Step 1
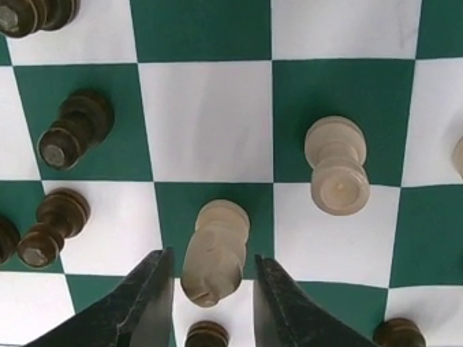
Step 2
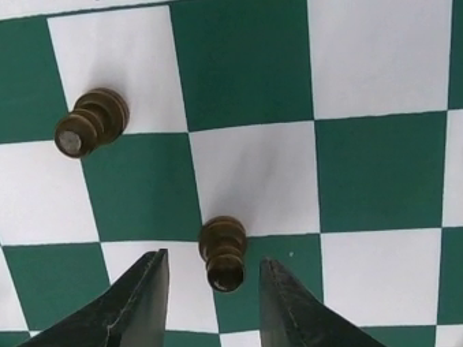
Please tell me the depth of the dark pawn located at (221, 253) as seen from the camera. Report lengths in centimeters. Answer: around 15.3 cm
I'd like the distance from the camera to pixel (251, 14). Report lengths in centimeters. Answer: around 14.7 cm
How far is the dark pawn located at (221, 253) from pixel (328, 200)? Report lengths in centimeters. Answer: around 3.8 cm
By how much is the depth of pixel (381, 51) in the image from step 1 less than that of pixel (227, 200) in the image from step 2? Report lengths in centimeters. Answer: 2.8 cm
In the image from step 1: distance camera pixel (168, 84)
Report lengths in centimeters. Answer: around 15.1 cm
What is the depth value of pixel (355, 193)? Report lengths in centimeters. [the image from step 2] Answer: around 16.3 cm
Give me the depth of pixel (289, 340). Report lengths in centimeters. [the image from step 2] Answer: around 8.6 cm
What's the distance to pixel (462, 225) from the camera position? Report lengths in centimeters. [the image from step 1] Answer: around 16.1 cm
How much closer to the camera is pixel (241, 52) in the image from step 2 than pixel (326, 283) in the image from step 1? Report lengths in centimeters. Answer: 2.5 cm
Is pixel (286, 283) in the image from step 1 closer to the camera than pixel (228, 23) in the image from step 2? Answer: yes
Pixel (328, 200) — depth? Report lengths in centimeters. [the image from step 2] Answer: around 16.5 cm
